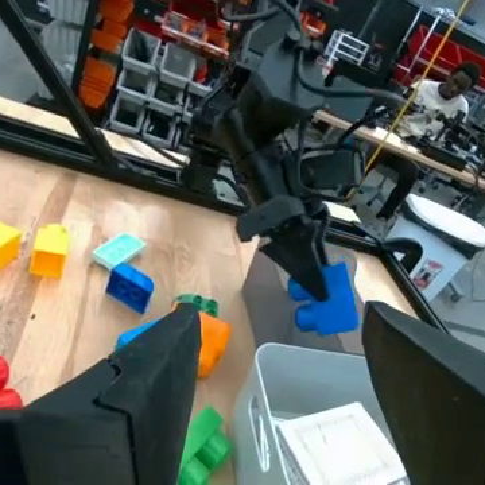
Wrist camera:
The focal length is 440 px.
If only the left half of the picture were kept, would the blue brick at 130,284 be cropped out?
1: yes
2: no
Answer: 2
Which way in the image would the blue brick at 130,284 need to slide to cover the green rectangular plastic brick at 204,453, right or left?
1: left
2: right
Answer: 2
